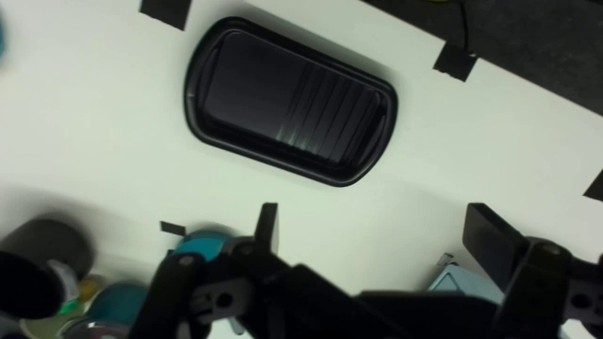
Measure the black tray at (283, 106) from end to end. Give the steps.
Real span ≈ 26.3 cm
Endpoints: (190, 65), (383, 151)
Apparent span = √((383 − 190)² + (151 − 65)²) = 211 px
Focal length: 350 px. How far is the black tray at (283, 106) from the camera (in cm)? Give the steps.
Depth = focal length × real span ÷ apparent span = 350 × 26.3 ÷ 211 = 43.6 cm
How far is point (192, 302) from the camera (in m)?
0.10
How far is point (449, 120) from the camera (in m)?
0.47
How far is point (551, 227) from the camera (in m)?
0.57
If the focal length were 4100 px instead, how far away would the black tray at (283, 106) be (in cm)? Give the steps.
Depth = focal length × real span ÷ apparent span = 4100 × 26.3 ÷ 211 = 511.0 cm
